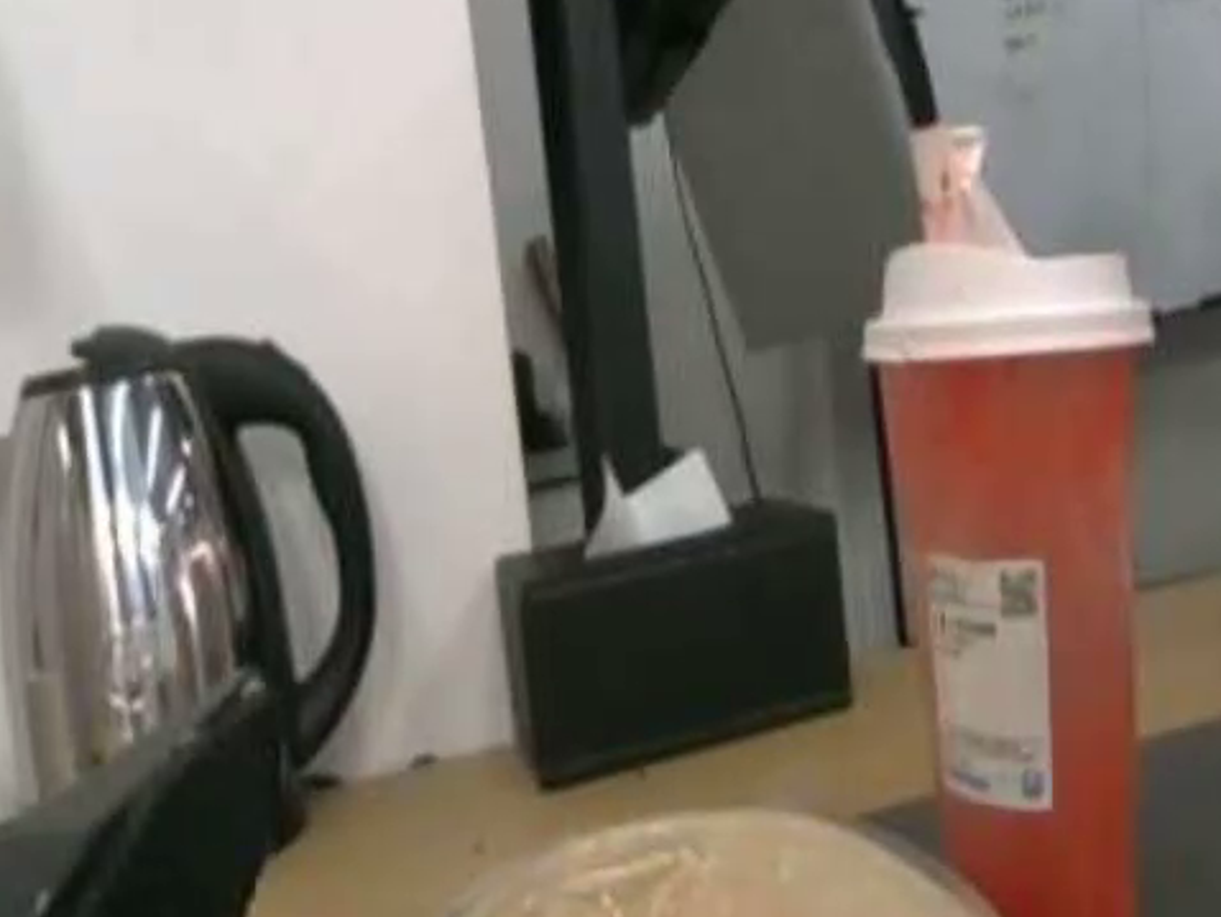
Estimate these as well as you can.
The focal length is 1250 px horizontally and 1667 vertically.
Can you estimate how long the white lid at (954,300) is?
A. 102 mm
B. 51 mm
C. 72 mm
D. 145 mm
C. 72 mm
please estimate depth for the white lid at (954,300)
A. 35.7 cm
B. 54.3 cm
A. 35.7 cm
